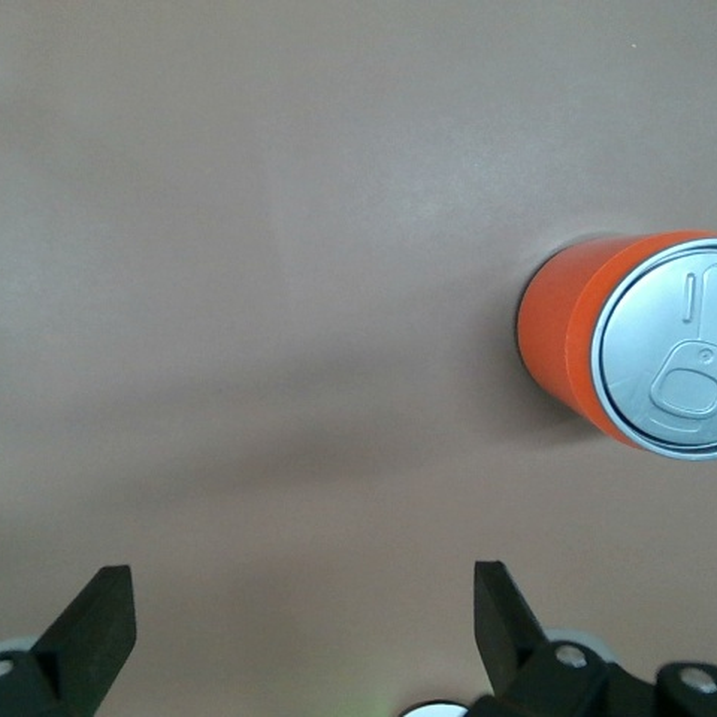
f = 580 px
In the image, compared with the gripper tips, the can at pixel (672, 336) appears higher.
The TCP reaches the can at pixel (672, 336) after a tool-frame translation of 0.256 metres to the right, 0.047 metres up and 0.263 metres forward.
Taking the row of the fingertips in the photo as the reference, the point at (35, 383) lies above it.
